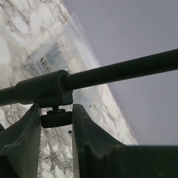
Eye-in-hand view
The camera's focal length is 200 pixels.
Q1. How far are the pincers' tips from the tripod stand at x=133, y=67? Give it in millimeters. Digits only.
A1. 65

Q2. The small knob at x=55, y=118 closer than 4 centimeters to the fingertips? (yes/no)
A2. yes

